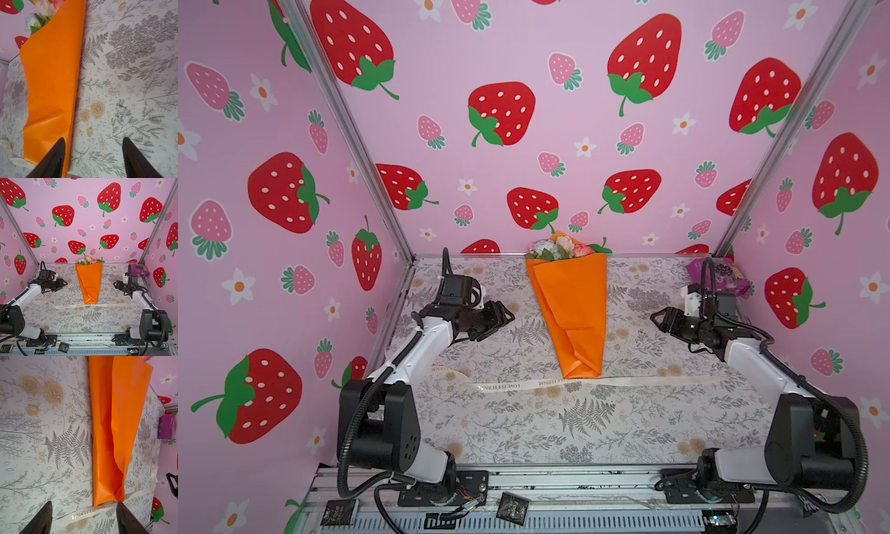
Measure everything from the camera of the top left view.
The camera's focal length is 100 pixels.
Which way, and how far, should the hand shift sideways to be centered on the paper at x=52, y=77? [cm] left by 12.0
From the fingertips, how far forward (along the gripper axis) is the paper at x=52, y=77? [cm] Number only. 21.5
